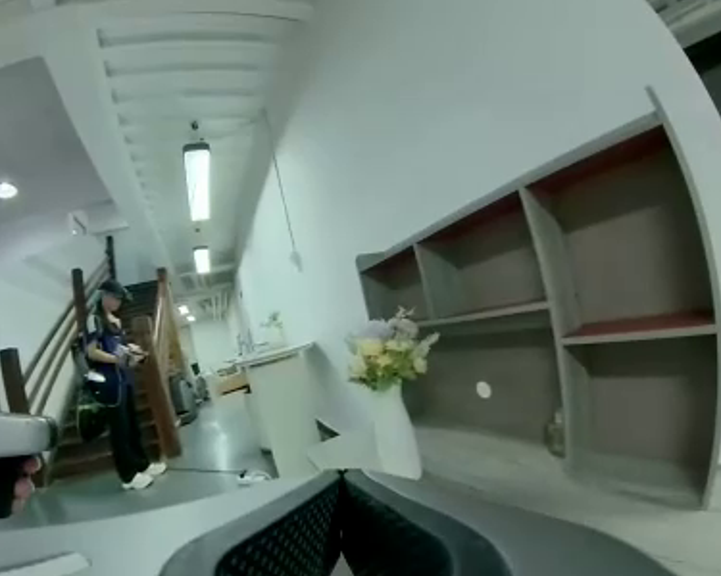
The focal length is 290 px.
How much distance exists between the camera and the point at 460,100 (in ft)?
2.180

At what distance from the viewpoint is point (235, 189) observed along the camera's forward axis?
302.2cm

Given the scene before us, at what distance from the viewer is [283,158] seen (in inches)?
71.56

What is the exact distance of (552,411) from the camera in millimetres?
561

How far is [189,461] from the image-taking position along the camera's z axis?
1.812 meters

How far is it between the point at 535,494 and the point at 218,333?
3.822 m

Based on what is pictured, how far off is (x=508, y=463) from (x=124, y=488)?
245.4cm

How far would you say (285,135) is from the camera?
1.732 metres

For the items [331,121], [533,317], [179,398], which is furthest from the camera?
[179,398]

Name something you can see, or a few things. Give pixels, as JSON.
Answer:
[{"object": "person", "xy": [122, 384]}]

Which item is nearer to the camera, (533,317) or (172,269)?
(533,317)

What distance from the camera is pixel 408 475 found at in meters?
0.549

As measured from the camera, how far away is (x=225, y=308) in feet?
11.933

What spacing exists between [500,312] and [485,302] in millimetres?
175

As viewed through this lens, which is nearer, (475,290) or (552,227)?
(552,227)

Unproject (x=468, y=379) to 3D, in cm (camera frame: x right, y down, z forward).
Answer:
(31.4, 25.7, 78.4)

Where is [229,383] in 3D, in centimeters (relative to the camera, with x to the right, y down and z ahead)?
(-95.4, 68.0, 190.8)

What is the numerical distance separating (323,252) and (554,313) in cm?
121.9
